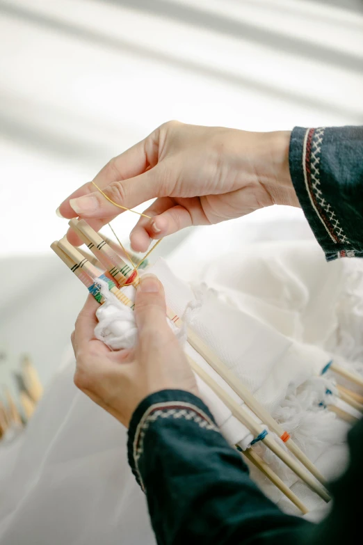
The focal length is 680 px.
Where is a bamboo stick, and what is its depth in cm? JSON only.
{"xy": [213, 358], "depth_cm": 48.4}
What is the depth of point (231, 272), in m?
0.625
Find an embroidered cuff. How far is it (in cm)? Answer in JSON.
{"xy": [325, 186], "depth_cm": 49.4}
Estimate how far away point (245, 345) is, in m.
0.504
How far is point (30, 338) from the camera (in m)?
0.722
